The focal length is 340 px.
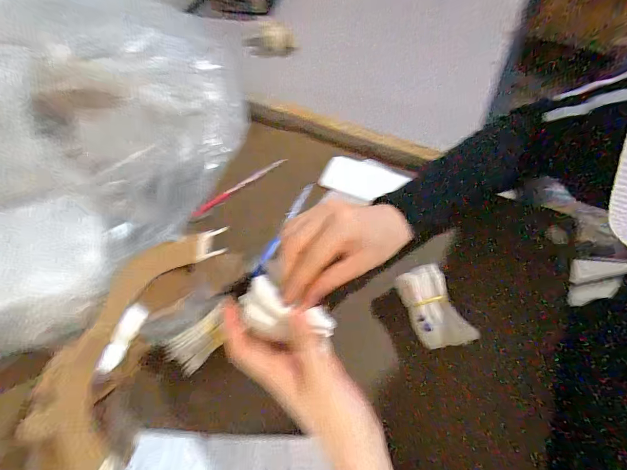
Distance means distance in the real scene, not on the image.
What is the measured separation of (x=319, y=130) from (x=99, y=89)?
0.843ft

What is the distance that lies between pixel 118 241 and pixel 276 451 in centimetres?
22.6

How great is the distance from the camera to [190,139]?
35.4 centimetres

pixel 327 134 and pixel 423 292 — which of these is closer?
pixel 423 292

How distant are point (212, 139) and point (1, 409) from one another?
1.100ft

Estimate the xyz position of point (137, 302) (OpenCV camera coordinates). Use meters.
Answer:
(-0.156, 0.060, 0.299)

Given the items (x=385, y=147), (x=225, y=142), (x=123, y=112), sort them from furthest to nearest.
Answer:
(x=385, y=147), (x=225, y=142), (x=123, y=112)

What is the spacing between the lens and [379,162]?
17.25 inches

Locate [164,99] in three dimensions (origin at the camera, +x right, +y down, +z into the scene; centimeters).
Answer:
(-14.5, -13.1, 32.9)

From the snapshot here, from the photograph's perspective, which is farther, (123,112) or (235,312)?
(123,112)

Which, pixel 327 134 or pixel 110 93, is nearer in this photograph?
pixel 110 93

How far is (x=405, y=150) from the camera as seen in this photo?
0.437 meters

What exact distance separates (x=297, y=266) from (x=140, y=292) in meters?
0.146

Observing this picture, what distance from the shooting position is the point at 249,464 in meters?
0.288

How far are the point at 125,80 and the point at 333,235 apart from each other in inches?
9.40

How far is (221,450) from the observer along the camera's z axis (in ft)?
0.970

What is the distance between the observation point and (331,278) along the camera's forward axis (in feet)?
0.928

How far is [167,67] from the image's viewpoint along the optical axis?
1.105ft

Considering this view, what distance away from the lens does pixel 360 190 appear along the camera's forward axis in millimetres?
424

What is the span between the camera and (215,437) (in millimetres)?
303

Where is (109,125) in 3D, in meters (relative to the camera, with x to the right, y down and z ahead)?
(-0.190, -0.101, 0.315)

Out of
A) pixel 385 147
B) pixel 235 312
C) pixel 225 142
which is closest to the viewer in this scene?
pixel 235 312

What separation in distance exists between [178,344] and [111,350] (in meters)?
0.057
